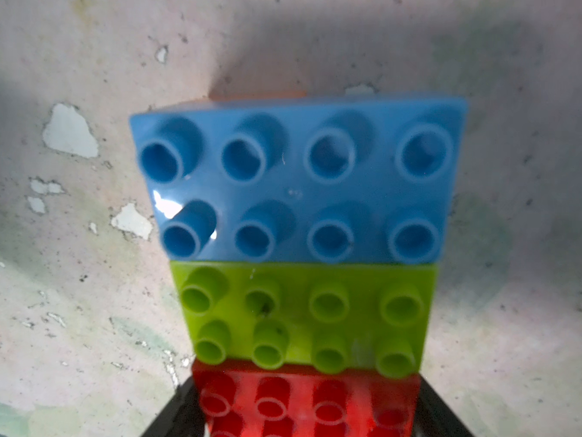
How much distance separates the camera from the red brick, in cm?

8.4

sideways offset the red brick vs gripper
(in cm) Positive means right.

0.3

